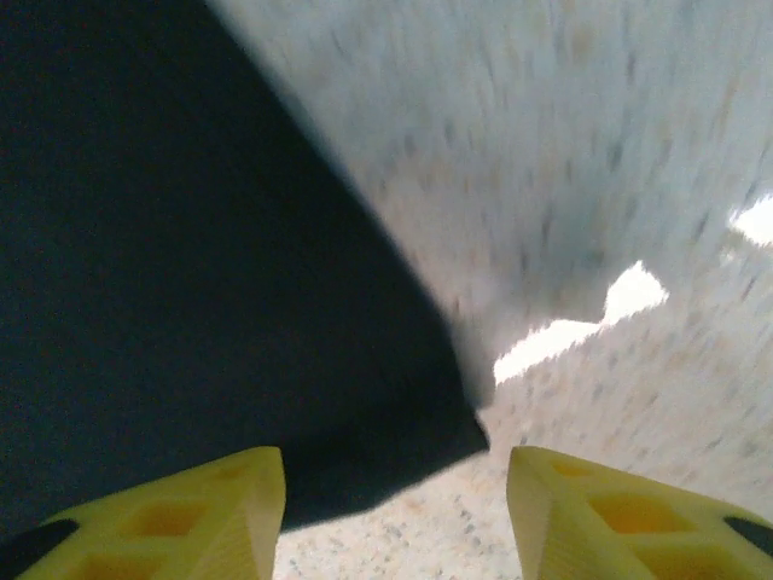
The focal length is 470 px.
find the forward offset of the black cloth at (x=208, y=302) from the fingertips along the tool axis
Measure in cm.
4.6 centimetres
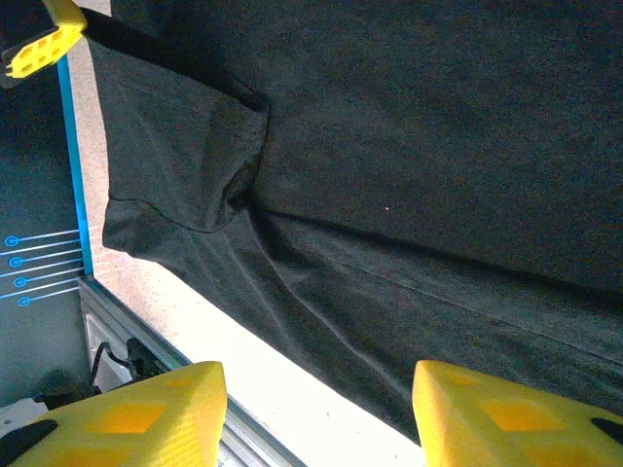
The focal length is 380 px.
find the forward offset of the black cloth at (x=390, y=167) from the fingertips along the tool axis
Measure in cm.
14.9 centimetres
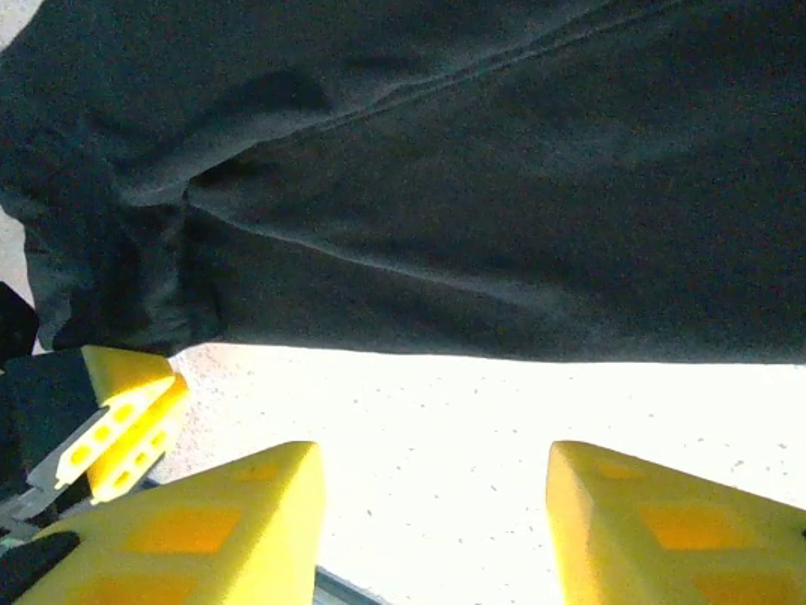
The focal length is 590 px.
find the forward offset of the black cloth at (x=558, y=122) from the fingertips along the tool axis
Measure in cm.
11.6 centimetres
